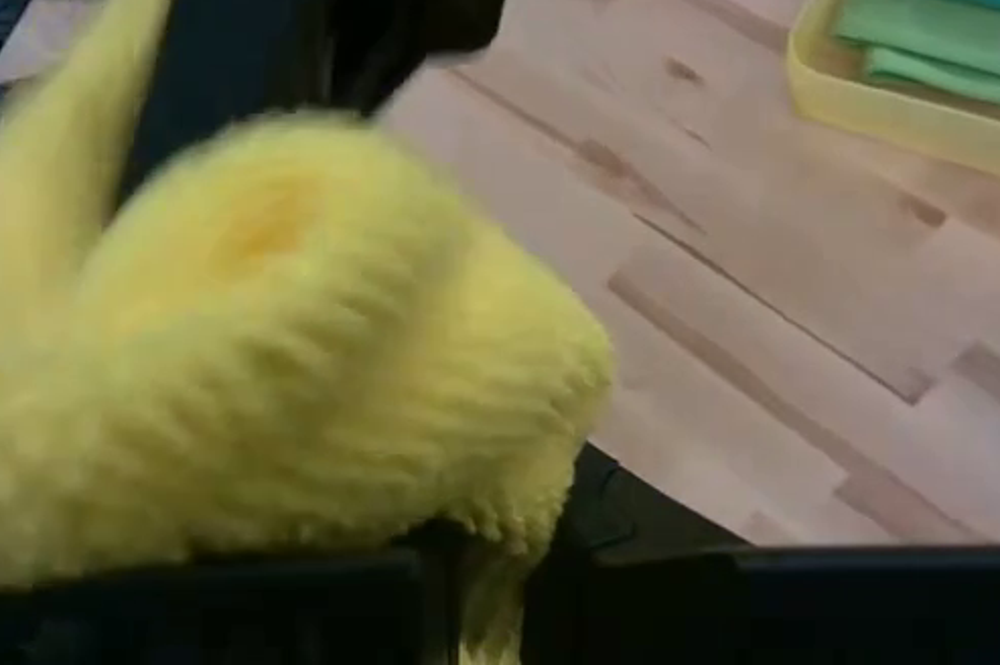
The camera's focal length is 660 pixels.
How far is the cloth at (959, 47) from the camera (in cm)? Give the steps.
Physical size ≈ 4.3 cm
Edges: (949, 91), (970, 5)
Size in the image = sqrt((970 - 949)^2 + (91 - 5)^2) = 89 px
Distance = focal length * physical size / size in the image = 660 * 4.3 / 89 = 31.9 cm
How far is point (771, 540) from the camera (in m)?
0.340
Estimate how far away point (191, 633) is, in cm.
3.5
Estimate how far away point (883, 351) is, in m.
0.333
